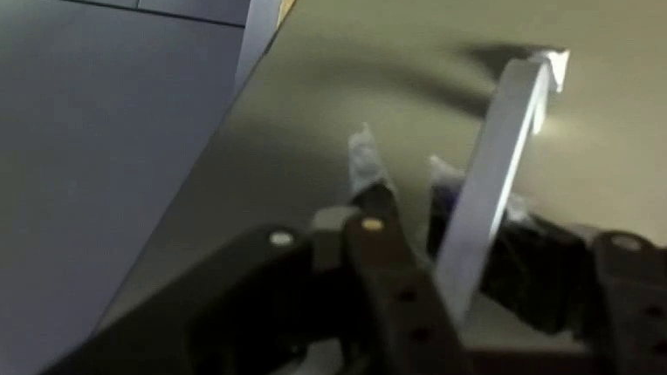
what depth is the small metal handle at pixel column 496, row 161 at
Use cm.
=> 15.1 cm
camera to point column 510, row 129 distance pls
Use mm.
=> 156 mm
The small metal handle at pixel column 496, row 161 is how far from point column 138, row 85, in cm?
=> 44.0 cm
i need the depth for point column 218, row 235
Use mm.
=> 206 mm
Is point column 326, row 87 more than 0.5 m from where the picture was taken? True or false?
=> False
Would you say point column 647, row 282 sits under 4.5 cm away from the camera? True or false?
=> False
